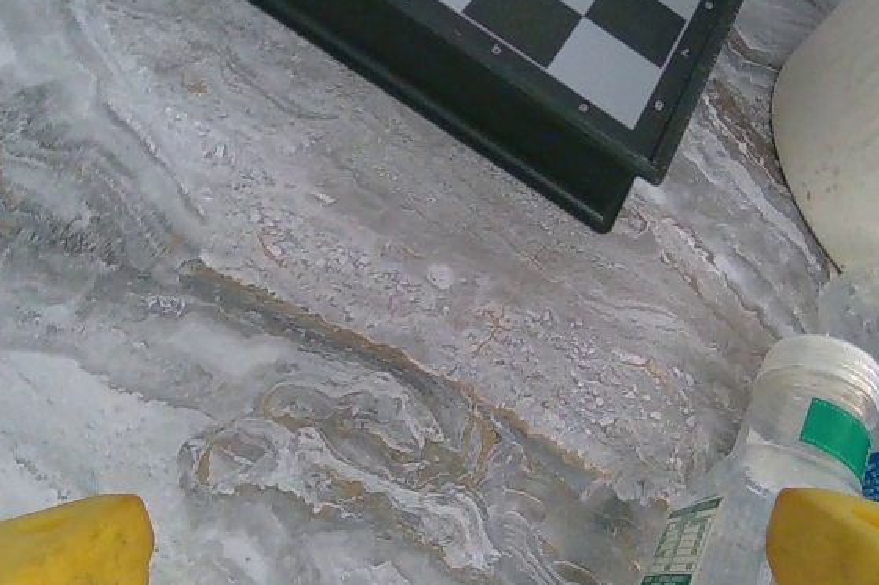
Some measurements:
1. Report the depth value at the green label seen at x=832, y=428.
200 millimeters
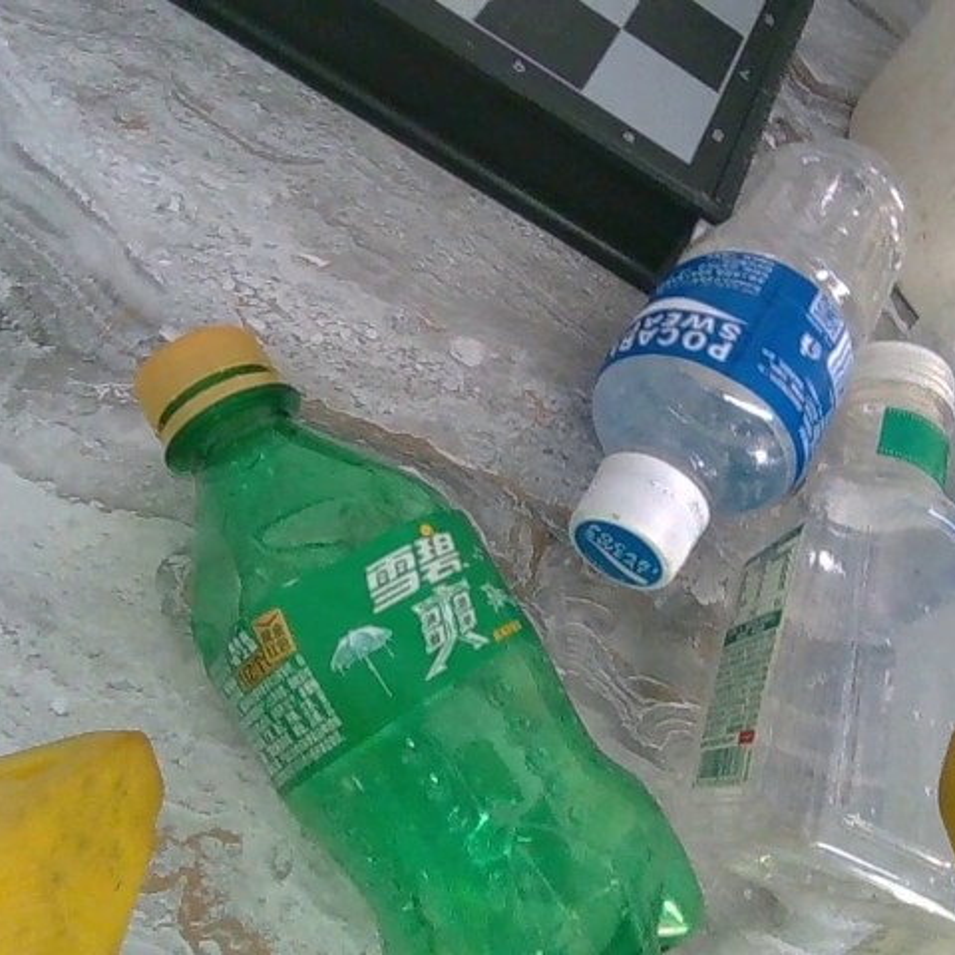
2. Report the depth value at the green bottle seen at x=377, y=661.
137 millimeters
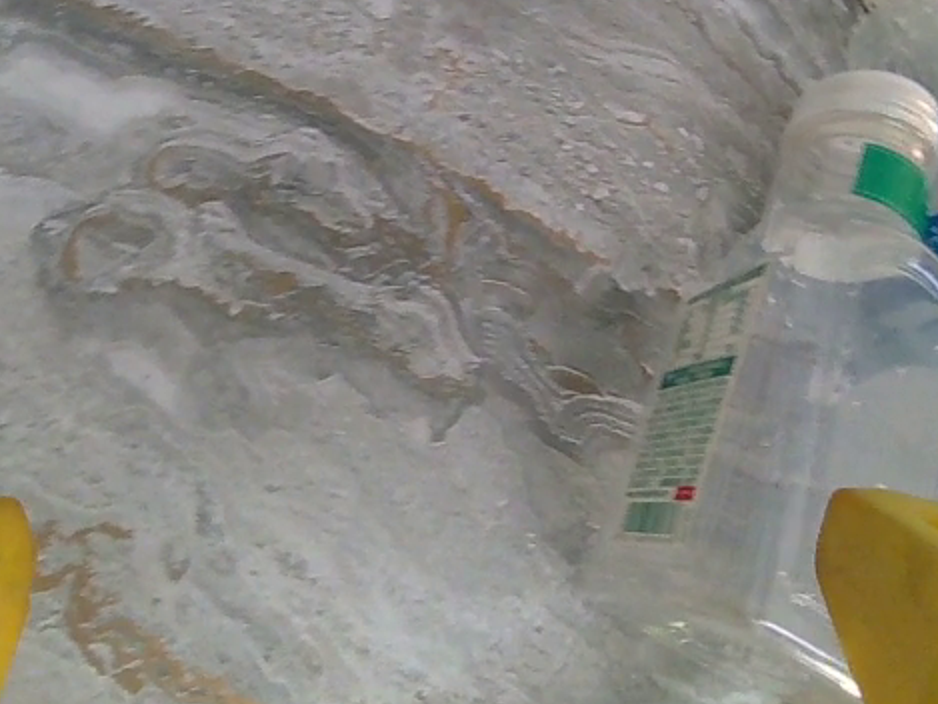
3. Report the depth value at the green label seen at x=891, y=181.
201 millimeters
